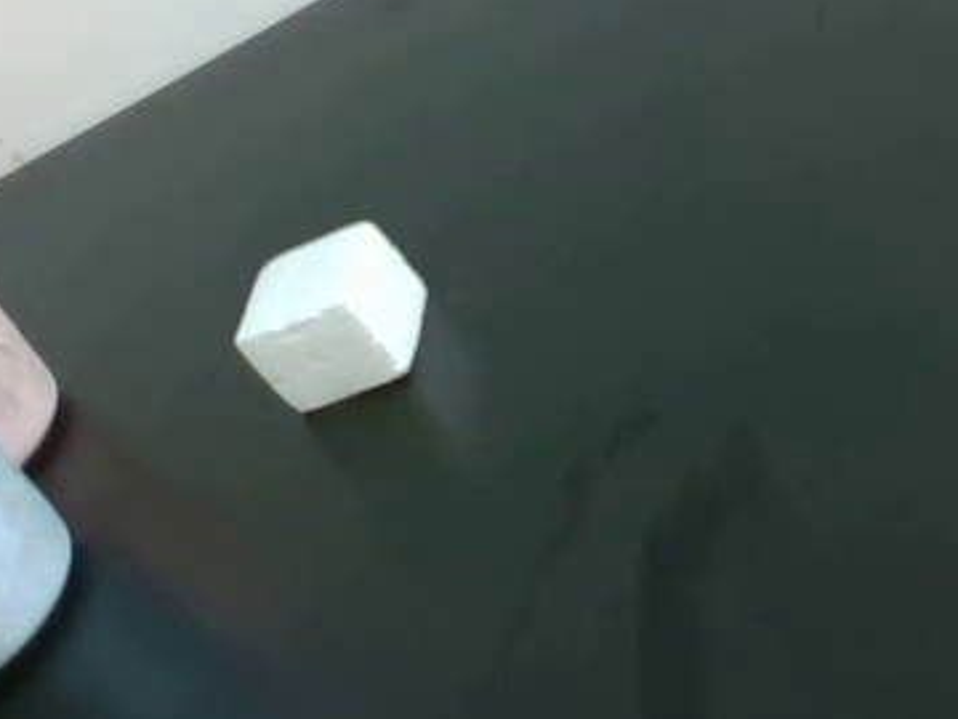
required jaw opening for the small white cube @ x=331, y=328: 5.0 centimeters
